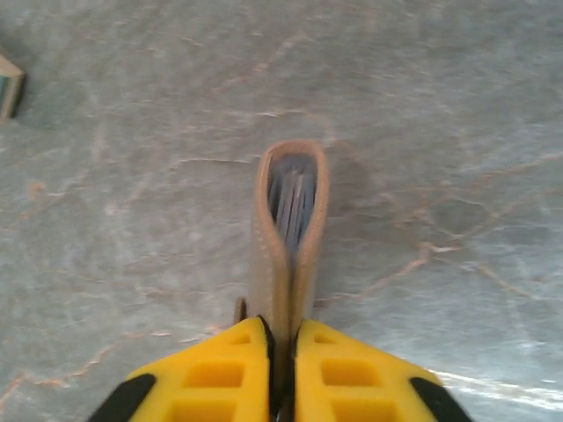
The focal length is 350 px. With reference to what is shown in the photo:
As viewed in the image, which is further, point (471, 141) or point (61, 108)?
point (61, 108)

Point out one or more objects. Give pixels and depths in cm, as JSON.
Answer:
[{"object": "table", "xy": [457, 132], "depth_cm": 14.4}]

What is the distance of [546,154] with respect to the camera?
13.2 centimetres

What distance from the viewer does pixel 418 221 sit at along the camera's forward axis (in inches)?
5.99

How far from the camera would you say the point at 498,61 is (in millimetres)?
136

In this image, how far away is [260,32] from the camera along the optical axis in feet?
0.581

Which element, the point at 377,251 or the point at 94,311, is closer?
the point at 377,251

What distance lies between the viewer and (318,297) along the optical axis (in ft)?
0.569

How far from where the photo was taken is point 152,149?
0.211 meters

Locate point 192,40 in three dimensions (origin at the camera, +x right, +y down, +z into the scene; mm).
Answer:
(-48, -97, 194)

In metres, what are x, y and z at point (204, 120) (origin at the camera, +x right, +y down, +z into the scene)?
(-0.041, -0.051, 0.194)

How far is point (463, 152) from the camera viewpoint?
0.471ft

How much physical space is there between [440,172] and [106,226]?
8.03 inches

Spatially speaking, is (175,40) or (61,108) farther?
(61,108)

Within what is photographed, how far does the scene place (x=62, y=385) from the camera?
0.261m

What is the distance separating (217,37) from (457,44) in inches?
4.70

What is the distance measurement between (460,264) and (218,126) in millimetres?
138

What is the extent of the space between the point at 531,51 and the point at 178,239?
0.191 metres
